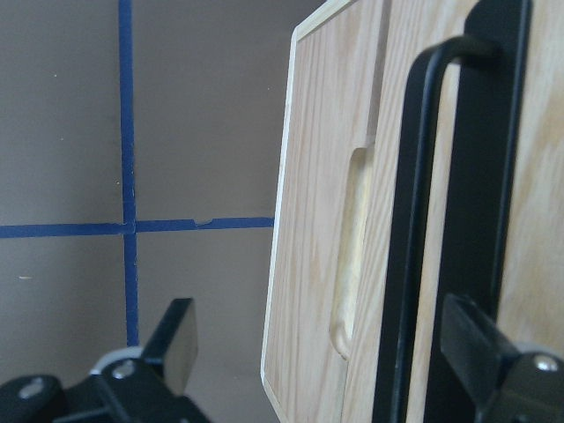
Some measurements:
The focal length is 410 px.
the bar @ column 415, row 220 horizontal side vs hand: Right
